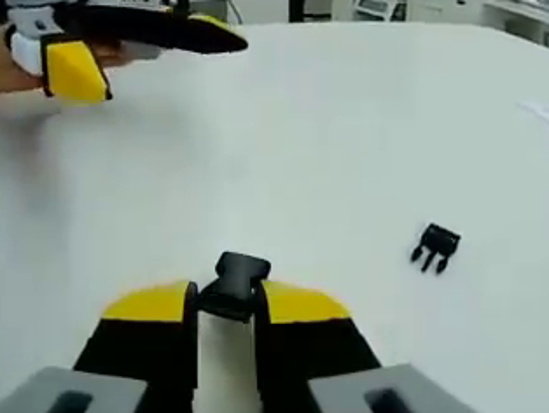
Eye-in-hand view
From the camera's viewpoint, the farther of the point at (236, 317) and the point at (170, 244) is the point at (170, 244).
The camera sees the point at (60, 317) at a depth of 13.6 centimetres.
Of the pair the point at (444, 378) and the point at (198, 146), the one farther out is the point at (198, 146).
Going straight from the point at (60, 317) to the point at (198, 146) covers 16.9 centimetres.
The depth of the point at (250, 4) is 182.7 centimetres.
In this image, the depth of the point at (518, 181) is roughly 26.6 centimetres.
